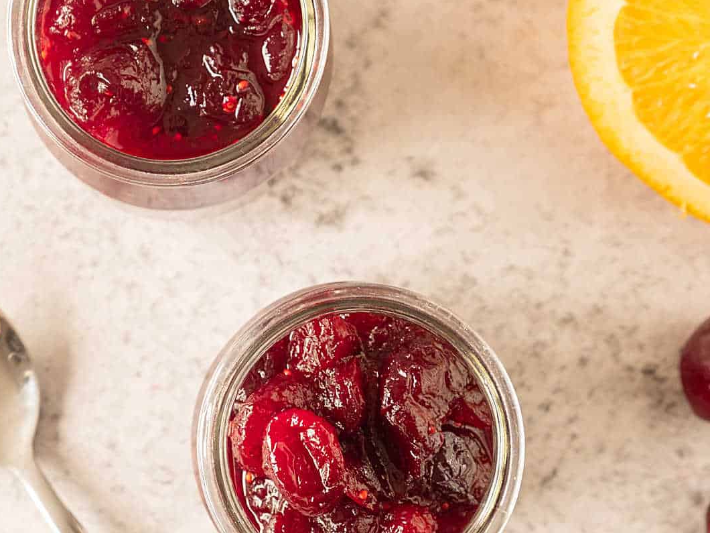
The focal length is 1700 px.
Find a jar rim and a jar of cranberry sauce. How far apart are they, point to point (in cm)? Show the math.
Jar rim: pixel (220, 456), depth ≈ 35.7 cm
Jar of cranberry sauce: pixel (169, 38), depth ≈ 35.2 cm
Gap across the image ≈ 8.8 cm
Depth gap = 35.7 − 35.2 = 0.5 cm
Straight-line distance = √(gap across the image² + depth gap²) = √(8.8² + 0.5²) = 8.8 cm
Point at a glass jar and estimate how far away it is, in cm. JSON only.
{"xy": [203, 168], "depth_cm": 35.1}
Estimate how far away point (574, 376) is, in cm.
40.8
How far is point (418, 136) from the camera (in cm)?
41.0
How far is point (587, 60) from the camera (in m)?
0.381
